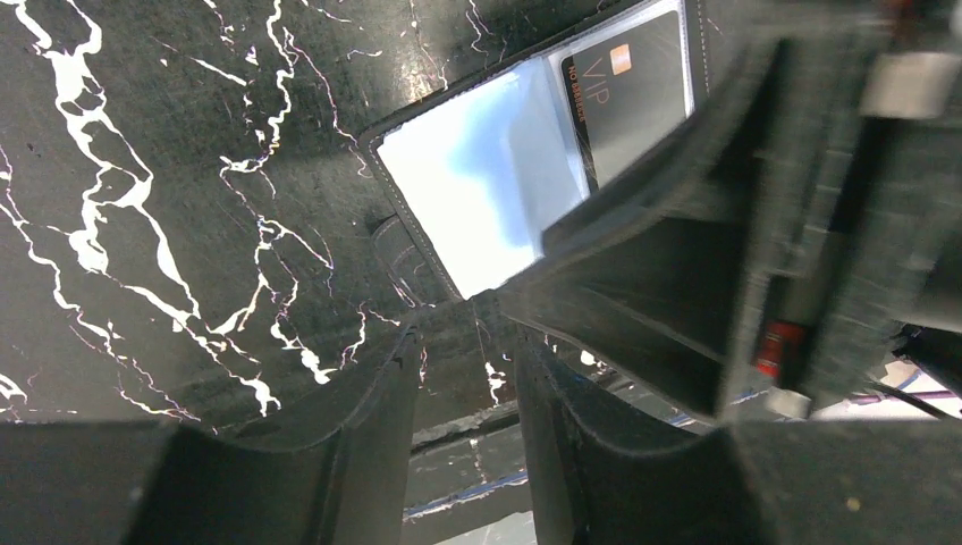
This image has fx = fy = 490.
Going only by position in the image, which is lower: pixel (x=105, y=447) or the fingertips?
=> pixel (x=105, y=447)
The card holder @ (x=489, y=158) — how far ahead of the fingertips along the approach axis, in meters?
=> approx. 0.097 meters
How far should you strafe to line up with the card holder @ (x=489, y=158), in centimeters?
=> 1.0 centimeters right
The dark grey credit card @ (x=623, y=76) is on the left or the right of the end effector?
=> right
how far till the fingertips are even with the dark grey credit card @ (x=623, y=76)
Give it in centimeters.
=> approx. 12.7 centimeters
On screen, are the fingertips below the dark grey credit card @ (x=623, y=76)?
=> yes
